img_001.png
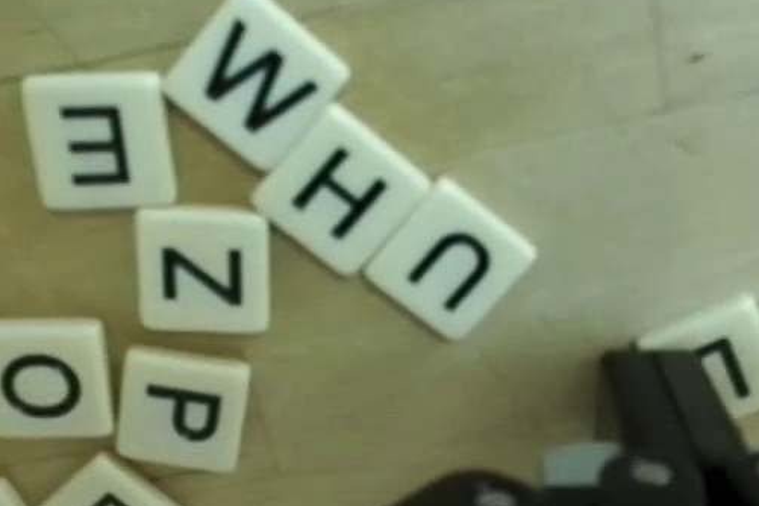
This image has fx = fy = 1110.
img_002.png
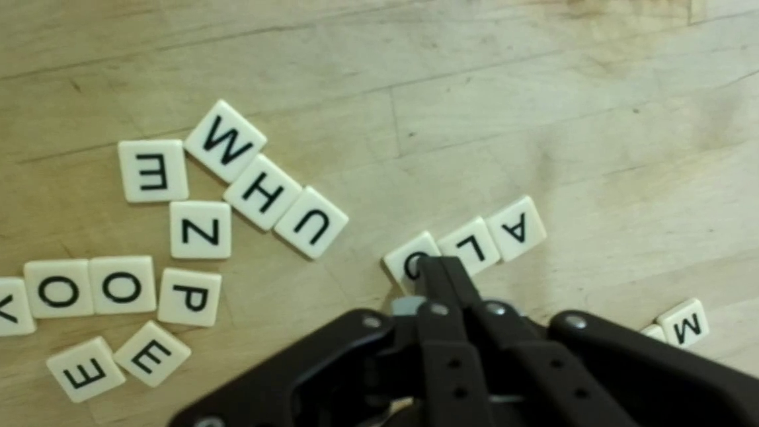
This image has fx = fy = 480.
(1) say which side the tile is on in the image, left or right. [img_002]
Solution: Left
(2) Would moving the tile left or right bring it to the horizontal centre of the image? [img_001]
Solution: Right
